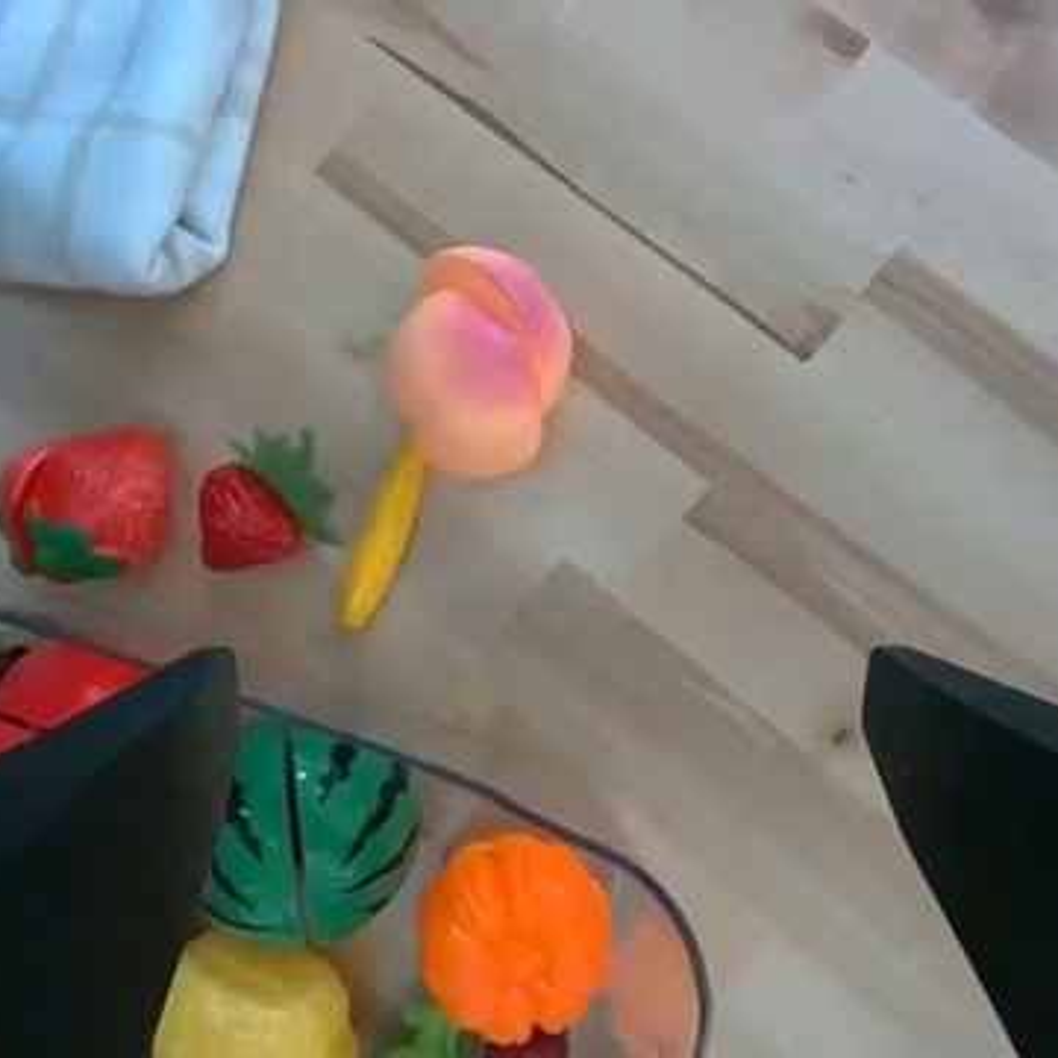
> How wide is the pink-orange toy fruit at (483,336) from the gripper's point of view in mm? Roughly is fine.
45mm
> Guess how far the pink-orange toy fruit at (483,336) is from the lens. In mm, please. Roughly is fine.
249mm
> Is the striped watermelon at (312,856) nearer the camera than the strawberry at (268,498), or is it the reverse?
the striped watermelon
